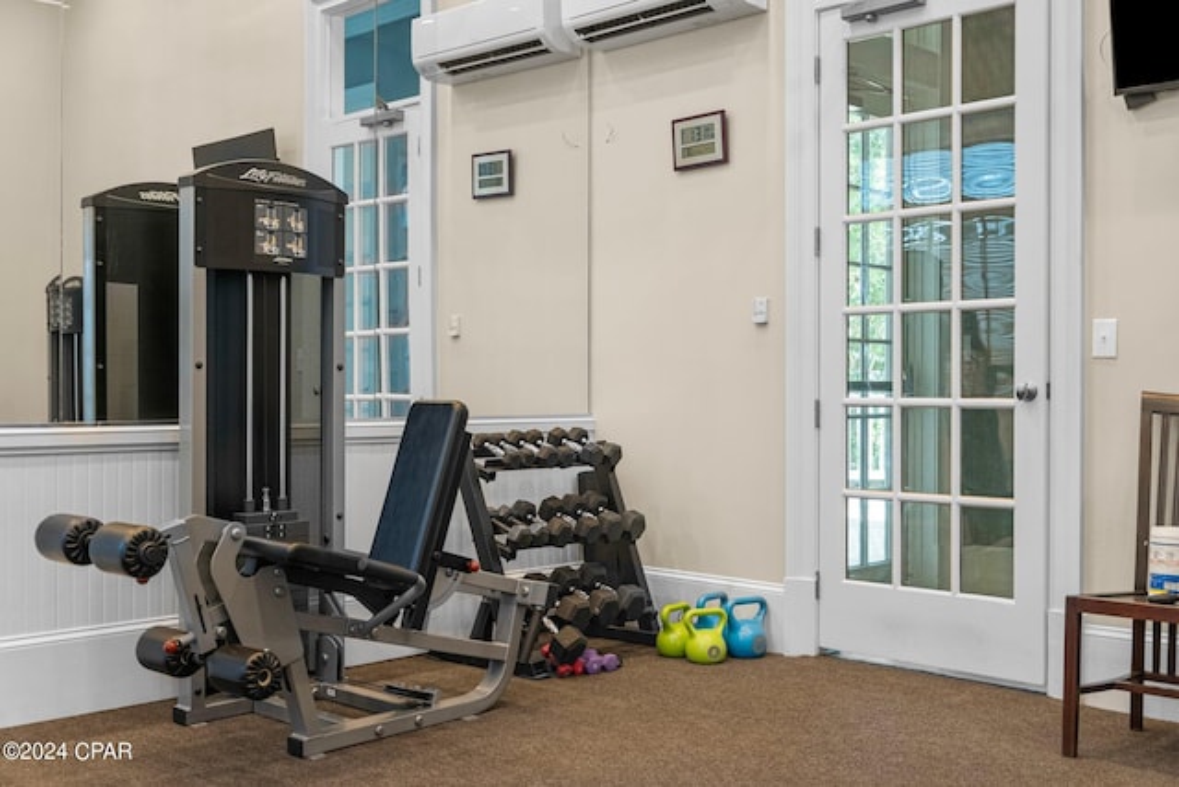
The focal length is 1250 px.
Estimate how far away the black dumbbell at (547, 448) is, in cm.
504.7
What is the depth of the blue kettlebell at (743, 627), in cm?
479.7
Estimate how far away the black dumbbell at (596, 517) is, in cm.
497.3
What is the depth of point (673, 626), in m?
4.801
